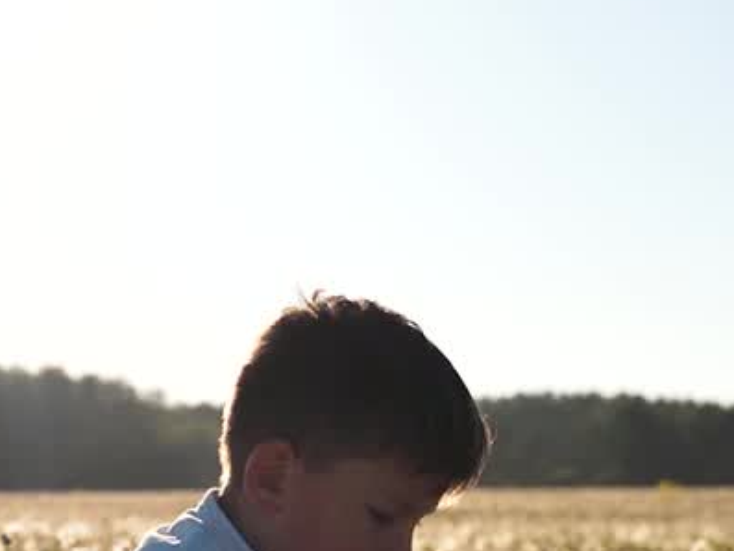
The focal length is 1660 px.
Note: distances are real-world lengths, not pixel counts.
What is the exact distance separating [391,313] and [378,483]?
348 mm

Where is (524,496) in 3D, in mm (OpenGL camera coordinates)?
(3932, -5541, -41312)

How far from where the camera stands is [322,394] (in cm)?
290

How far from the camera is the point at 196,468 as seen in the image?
69.4 m

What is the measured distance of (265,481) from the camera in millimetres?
2964

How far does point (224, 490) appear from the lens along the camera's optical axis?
3.15 m

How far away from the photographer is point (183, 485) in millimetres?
64387

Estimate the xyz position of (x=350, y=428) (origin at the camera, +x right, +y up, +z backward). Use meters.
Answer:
(-0.03, -0.27, -2.87)

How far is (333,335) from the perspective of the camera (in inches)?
116

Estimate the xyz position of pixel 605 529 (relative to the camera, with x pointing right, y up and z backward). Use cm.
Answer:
(265, -283, -1836)

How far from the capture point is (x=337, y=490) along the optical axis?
9.47ft

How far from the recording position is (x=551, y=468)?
71.6m

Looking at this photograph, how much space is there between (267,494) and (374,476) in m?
0.22

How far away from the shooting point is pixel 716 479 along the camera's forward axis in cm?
6924

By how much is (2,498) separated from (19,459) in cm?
3339

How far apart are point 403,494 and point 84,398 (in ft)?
248
